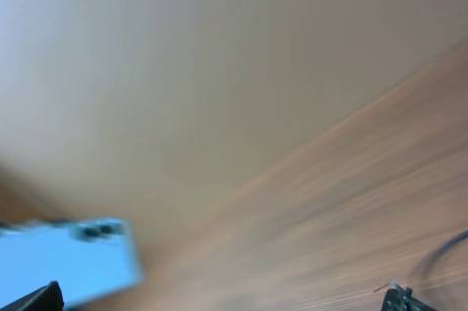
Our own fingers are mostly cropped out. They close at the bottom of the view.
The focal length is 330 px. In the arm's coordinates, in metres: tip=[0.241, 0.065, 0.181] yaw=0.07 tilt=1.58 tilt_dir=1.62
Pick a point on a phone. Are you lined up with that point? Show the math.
Phone: at (34, 269)
Spot straight below the gripper: below the image
Gap right in the image ≈ -0.177 m
Gap up in the image ≈ 0.138 m
Image right, in the arm's axes = (cos(yaw), sin(yaw)) = (cos(0.07), sin(0.07)) = (0.998, 0.070)
Image up, in the arm's axes = (-sin(yaw), cos(yaw)) = (-0.070, 0.998)
Move = gap right · image right + gap up · image up = -0.177 · (0.998, 0.070) + 0.138 · (-0.070, 0.998) = (-0.186, 0.125) m
New position = tip + move = (0.241, 0.065) + (-0.186, 0.125) = (0.055, 0.190) m
Distance to move = √((-0.186)² + 0.125²) = 0.224 m
Lined up (within 0.02 m)? 0.224 ≥ 0.02, so no
